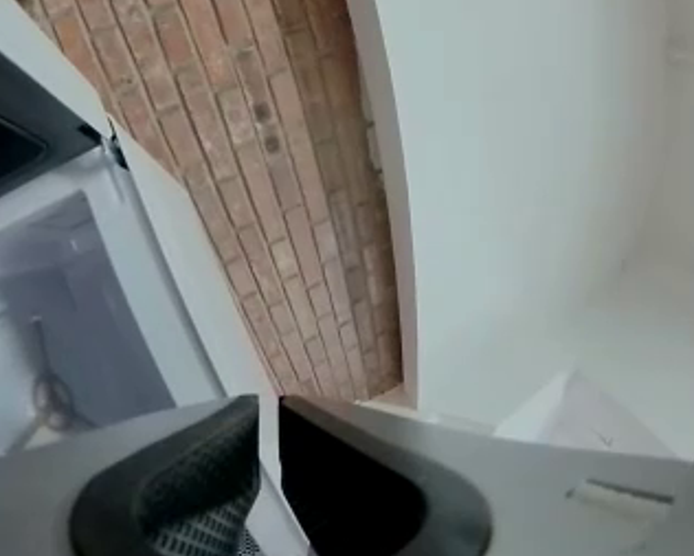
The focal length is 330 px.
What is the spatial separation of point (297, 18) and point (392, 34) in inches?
8.20

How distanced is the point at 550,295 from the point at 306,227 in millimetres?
1179

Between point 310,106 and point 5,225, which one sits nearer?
point 5,225

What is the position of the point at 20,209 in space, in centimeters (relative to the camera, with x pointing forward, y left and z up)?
(13.2, 18.7, 3.6)

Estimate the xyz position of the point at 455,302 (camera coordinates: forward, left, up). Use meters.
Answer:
(1.089, -0.351, -0.080)

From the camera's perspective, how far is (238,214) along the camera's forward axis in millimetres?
750

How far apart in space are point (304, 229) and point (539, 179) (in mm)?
760

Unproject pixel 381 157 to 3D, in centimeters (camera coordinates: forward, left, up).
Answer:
(79.5, -9.1, 29.5)

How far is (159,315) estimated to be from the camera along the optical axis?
0.170 m

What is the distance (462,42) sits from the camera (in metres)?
0.642

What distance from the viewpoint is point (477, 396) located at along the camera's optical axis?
1.382m

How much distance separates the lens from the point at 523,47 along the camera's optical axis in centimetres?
72.9

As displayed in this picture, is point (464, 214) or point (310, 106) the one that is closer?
point (310, 106)

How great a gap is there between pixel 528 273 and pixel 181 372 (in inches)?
51.78

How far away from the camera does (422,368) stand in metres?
1.221

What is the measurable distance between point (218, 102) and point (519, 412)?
1.538m

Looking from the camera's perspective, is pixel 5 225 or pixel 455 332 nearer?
pixel 5 225

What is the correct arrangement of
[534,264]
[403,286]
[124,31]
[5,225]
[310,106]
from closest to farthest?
[5,225] < [124,31] < [310,106] < [403,286] < [534,264]

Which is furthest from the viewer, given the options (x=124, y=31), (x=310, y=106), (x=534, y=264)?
(x=534, y=264)

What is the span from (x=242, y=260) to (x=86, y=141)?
0.710 metres

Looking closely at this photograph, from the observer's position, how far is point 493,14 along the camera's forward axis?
641mm

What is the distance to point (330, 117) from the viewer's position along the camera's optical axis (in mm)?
737

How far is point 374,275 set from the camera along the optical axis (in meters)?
1.070
